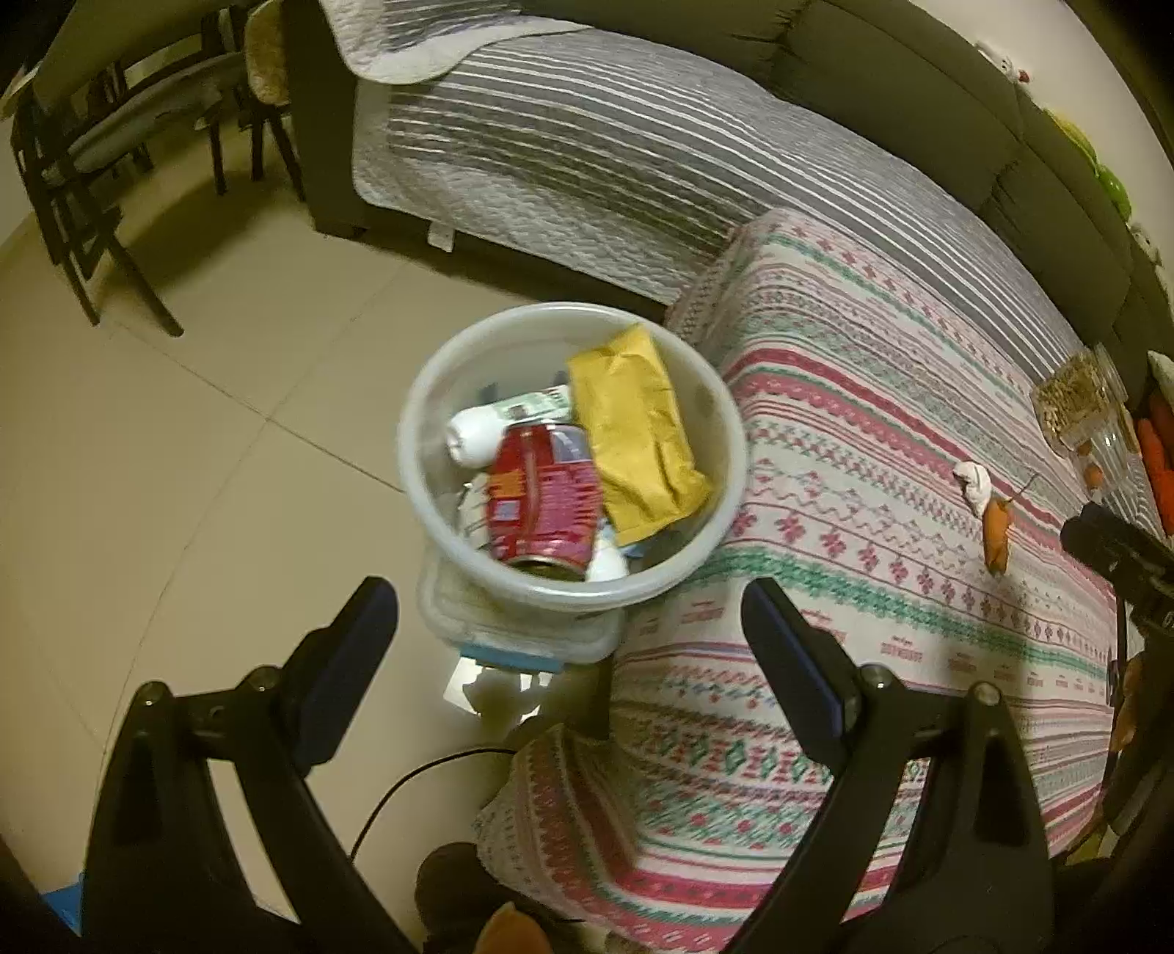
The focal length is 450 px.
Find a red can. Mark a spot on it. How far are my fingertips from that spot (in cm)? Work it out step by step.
Where the fingertips would meet: at (568, 579), depth ≈ 13.1 cm
Red can: at (544, 478), depth ≈ 23.7 cm
Forward = object depth − fingertip depth = 23.7 − 13.1 = 10.6 cm
Right of the fingertips ≈ -1.3 cm
Down from the fingertips ≈ -2.6 cm
Distance = √(forward² + right² + down²) = √(10.6² + (-1.3)² + (-2.6)²) = 11.0 cm
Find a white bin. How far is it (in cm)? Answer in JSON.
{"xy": [515, 352], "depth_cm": 29.1}
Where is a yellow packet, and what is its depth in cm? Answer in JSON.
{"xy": [621, 389], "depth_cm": 27.0}
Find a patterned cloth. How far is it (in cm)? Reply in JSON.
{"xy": [658, 833], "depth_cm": 13.9}
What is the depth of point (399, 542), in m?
0.49
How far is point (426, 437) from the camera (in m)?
0.24
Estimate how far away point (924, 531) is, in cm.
22.2
